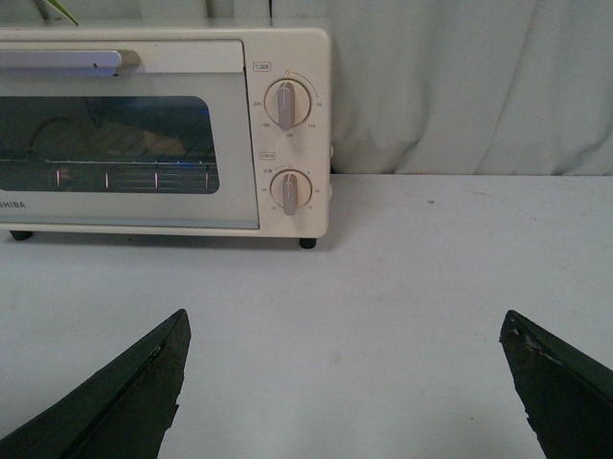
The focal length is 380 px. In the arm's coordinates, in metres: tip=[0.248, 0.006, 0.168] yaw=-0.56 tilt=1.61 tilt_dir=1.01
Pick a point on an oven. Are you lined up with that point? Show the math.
Oven: at (288, 206)
Going straight down, the gripper lands: below the picture
Error right in the picture ≈ -0.025 m
Error up in the picture ≈ 0.218 m
Picture right, in the arm's axes = (cos(yaw), sin(yaw)) = (cos(-0.56), sin(-0.56)) = (0.847, -0.531)
Picture up, in the arm's axes = (-sin(yaw), cos(yaw)) = (0.531, 0.847)
Move = error right × picture right + error up × picture up = -0.025 × (0.847, -0.531) + 0.218 × (0.531, 0.847) = (0.095, 0.198) m
Target = tip + move = (0.248, 0.006) + (0.095, 0.198) = (0.343, 0.204) m
Length of the move = √(0.095² + 0.198²) = 0.220 m
Lined up (within 0.02 m)? 0.220 ≥ 0.02, so no
